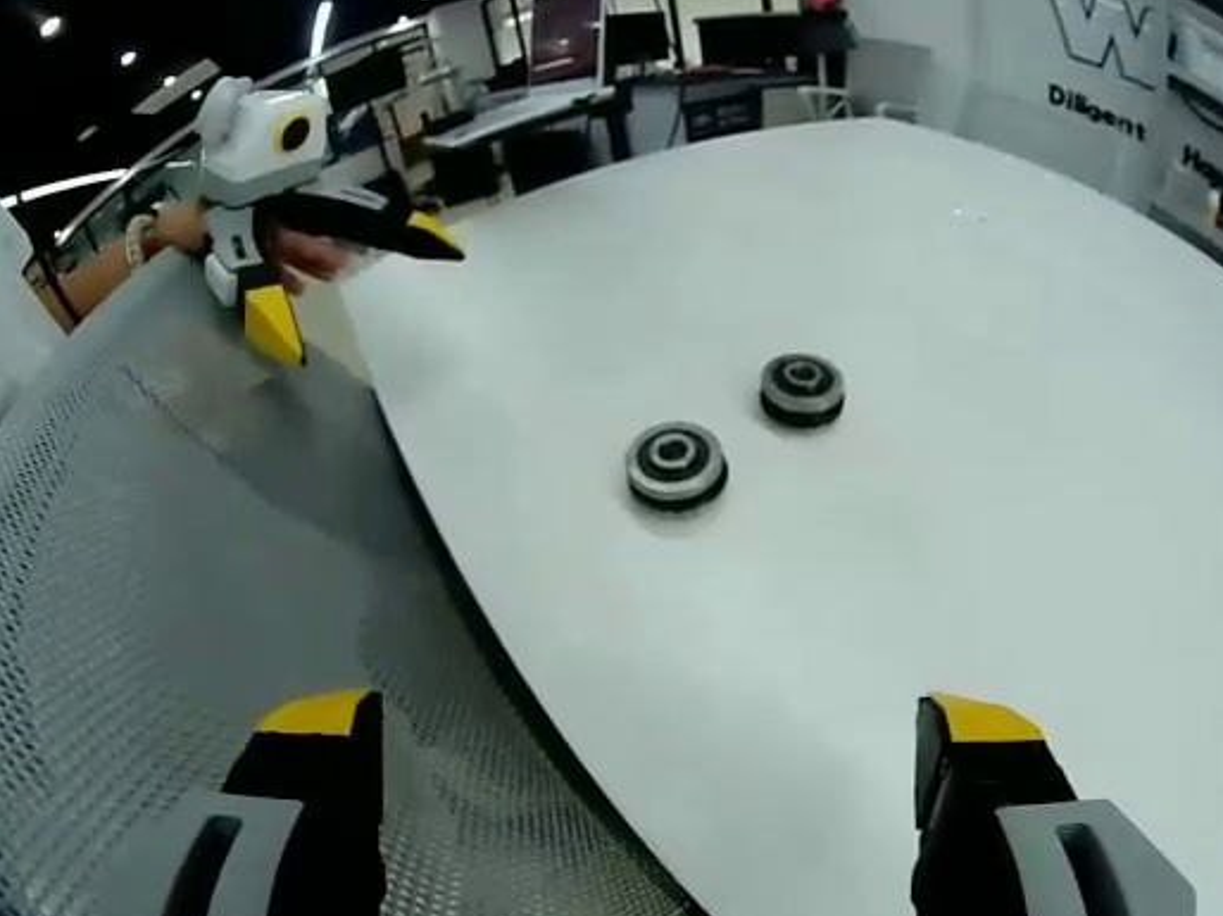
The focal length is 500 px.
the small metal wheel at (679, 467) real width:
4 cm.
